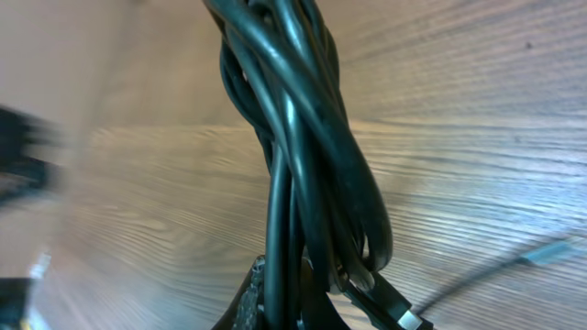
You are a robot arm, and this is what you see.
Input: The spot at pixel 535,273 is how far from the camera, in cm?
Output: 19.9 centimeters.
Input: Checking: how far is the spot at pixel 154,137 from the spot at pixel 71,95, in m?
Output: roughly 0.355 meters
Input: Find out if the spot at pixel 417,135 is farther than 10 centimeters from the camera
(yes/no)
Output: Yes
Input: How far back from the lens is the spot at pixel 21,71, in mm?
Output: I'd say 659 millimeters.
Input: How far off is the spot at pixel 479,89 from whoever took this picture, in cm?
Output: The depth is 25.1 centimeters.
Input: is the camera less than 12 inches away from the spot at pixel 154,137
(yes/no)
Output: No
